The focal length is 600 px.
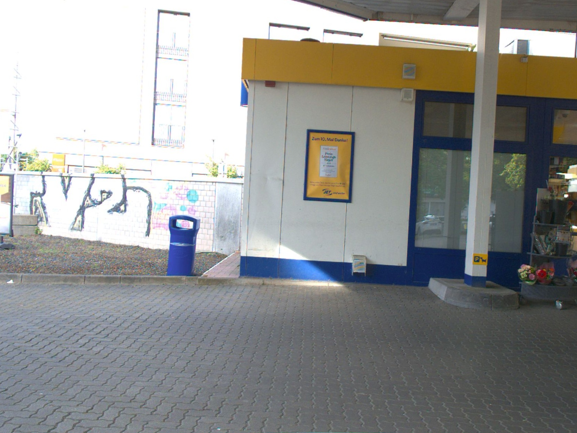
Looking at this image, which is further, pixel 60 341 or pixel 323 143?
pixel 323 143

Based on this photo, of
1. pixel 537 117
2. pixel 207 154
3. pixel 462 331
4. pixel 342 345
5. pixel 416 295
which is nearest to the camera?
pixel 342 345

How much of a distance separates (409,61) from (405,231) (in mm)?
2475

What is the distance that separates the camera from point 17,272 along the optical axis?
980 centimetres

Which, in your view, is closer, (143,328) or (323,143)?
(143,328)

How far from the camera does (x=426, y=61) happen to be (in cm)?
908

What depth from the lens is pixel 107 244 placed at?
16.3 meters

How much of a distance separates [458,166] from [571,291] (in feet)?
7.96

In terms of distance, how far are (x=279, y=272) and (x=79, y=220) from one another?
33.2 ft

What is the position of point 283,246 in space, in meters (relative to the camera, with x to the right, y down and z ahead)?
(-0.07, 0.44, 9.26)

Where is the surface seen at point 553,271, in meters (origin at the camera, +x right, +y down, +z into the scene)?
(4.13, 0.81, 9.21)

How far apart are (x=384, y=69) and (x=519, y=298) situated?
148 inches

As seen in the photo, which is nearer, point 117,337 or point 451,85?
point 117,337

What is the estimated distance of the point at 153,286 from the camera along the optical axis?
910 centimetres

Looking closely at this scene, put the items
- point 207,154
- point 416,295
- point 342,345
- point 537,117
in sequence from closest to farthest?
point 342,345, point 416,295, point 537,117, point 207,154

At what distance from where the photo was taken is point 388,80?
357 inches

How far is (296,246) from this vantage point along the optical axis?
9.25 m

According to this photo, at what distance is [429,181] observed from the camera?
9278 mm

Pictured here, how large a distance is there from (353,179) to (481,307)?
2.68 metres

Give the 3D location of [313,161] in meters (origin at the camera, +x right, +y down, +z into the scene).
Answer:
(0.38, -0.81, 9.22)

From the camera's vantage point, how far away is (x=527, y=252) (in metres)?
9.11

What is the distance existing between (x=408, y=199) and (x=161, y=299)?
3946 millimetres

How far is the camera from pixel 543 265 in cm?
832
